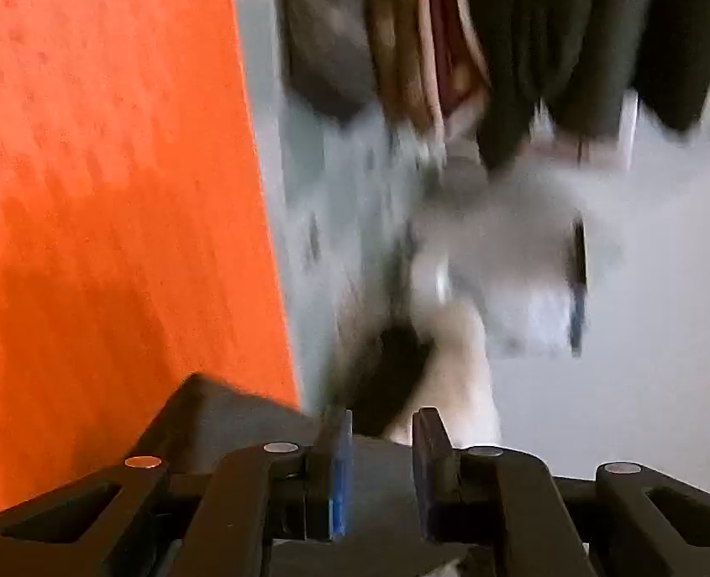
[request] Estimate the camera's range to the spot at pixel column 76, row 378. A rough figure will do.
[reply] 30cm.
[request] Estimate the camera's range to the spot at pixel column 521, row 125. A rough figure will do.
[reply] 49cm.
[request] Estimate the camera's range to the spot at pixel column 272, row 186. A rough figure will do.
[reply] 50cm.
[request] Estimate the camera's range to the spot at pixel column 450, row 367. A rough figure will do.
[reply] 71cm.
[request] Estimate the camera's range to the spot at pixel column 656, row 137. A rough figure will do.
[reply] 105cm.
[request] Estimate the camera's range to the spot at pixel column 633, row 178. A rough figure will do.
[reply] 111cm.
